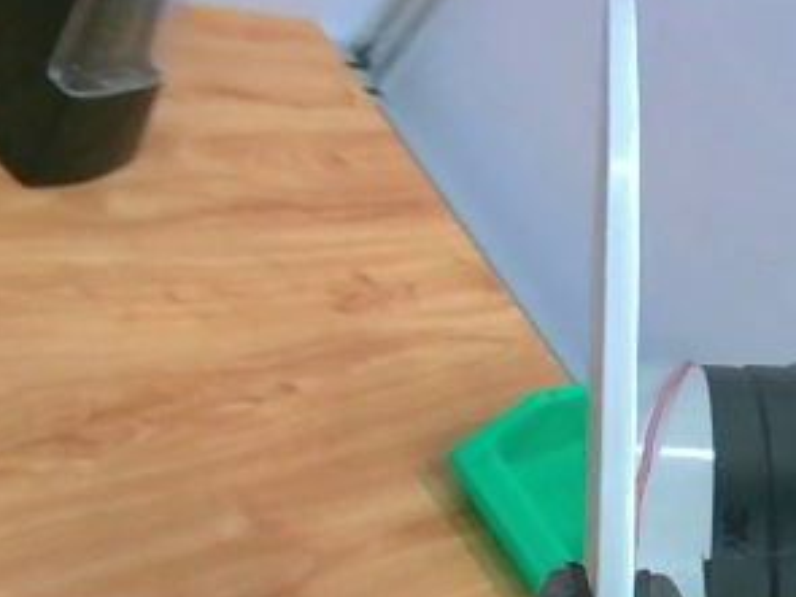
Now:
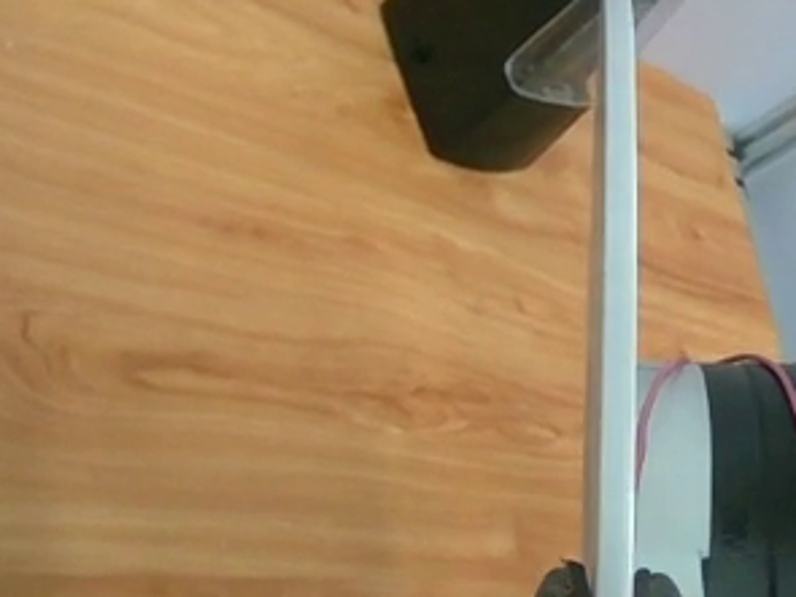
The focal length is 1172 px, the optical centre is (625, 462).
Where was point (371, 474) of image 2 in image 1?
[71, 513]
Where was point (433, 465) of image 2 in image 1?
[135, 481]
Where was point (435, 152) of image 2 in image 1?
[26, 182]
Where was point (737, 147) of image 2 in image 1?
[359, 57]
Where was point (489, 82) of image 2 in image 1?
[45, 94]
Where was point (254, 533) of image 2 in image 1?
out of view
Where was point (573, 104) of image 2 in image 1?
[142, 85]
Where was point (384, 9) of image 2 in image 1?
out of view
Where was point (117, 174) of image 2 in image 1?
out of view
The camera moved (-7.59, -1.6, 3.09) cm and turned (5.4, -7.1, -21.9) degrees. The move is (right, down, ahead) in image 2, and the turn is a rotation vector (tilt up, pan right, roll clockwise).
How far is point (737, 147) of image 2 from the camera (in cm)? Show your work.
Same point in image 1: (359, 57)
Lens distortion: small
Corrected for the turn = (359, 57) rotated by (-5.4, 7.1, 21.9) degrees = (652, 139)
Shift in x = 652 - 737 = -85 px
Pixels from centre = 652 - 625 = 27 px
Depth = (focal length * move right - pixels from centre * move ahead) / shift = (1172 * (-7.59) - 27 * 3.09) / (-85) = (-8895.48 - 83.43) / (-85) = -8978.91 / (-85) = 105.6 cm
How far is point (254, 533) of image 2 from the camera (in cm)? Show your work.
Same point in image 1: out of view, so can't triangulate
Estimated depth ≈ 49.1 cm
